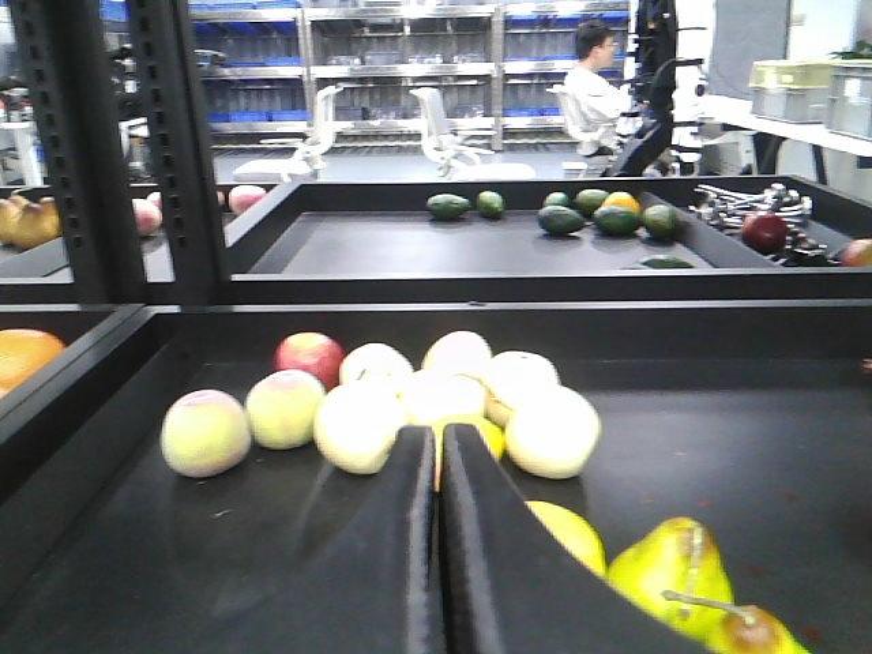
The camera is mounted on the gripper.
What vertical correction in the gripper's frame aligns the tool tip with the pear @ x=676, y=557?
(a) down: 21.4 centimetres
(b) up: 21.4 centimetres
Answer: (a)
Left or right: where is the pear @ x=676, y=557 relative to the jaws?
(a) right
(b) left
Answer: (a)
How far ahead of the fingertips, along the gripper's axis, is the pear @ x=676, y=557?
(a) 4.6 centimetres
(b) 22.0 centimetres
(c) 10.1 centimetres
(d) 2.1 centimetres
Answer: (b)
